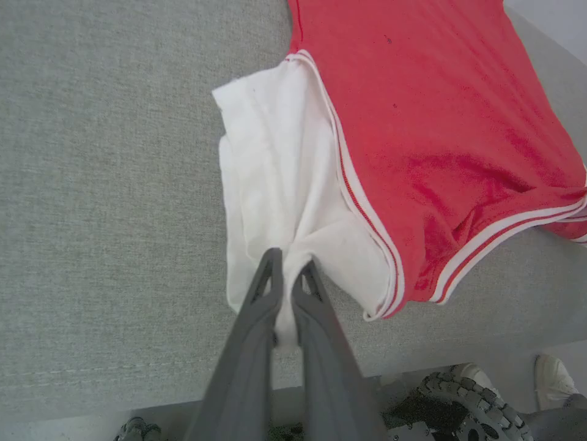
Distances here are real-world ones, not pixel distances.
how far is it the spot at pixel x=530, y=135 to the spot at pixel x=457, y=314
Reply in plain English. A string stretched from the spot at pixel x=530, y=135 to the spot at pixel x=457, y=314 would measure 189 millimetres.
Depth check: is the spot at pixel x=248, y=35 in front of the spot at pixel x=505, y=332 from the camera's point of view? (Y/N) Y
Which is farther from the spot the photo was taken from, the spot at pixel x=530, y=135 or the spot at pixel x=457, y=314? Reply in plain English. In terms of distance to the camera, between the spot at pixel x=530, y=135 and the spot at pixel x=457, y=314 the larger belongs to the spot at pixel x=530, y=135.
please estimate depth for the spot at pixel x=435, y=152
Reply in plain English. The spot at pixel x=435, y=152 has a depth from the camera of 220 millimetres.
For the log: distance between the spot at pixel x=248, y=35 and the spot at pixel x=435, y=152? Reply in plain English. The vector from the spot at pixel x=248, y=35 to the spot at pixel x=435, y=152 has a length of 153 millimetres.
